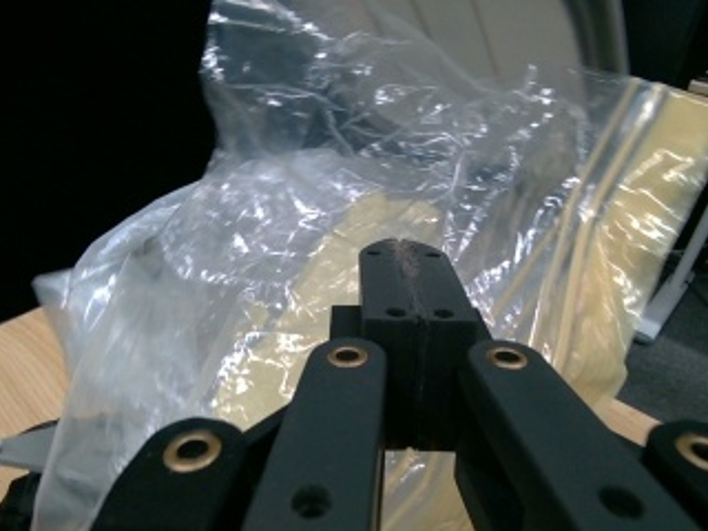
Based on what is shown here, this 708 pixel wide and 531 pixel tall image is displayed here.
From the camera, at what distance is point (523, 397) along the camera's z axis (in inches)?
2.55

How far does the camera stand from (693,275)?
1638 millimetres

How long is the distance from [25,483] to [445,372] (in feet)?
0.924

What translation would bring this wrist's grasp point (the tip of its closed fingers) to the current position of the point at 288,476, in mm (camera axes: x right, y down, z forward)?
(-17, 16, -61)

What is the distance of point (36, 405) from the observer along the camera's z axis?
17.95 inches

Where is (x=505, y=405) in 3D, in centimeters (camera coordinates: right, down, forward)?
(2.0, 1.9, 6.3)

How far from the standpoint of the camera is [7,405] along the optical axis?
0.456 m

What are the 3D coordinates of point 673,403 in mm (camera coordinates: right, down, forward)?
(821, 356, 1217)

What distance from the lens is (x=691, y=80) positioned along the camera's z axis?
1153 mm

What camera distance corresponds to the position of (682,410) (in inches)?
47.25

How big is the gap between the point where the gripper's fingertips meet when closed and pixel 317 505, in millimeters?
67

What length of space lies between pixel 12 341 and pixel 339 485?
606 mm

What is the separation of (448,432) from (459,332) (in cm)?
1.8

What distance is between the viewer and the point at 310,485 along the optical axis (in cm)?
5.0

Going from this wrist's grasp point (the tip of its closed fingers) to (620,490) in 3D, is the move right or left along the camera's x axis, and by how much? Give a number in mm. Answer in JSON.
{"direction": "right", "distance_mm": 17}

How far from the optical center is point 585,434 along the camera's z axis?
0.057 metres

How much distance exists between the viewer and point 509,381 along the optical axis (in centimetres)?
6.8

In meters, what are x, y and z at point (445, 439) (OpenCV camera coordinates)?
(0.016, 0.030, 0.083)

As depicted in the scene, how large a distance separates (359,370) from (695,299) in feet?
6.170
